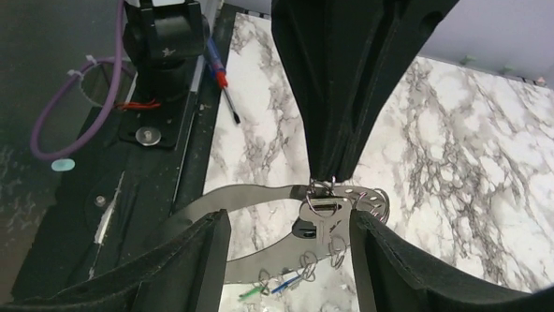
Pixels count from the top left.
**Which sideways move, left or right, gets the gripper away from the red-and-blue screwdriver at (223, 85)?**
right

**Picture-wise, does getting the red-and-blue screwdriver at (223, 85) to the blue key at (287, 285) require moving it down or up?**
down

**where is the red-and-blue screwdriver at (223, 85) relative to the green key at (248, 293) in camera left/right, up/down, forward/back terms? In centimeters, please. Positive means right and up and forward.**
[-6.1, 25.6, 15.9]

